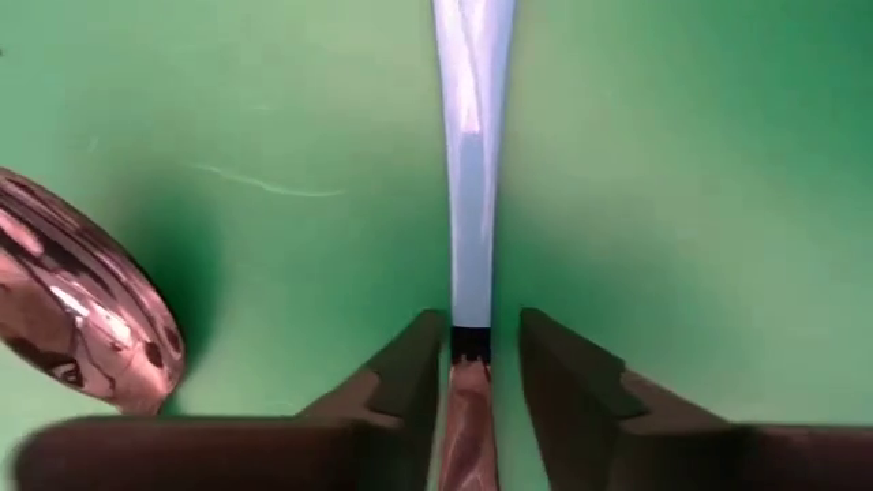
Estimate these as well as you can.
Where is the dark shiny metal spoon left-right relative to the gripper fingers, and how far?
Left by 86 millimetres.
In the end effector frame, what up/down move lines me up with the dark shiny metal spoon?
Up by 8 millimetres.
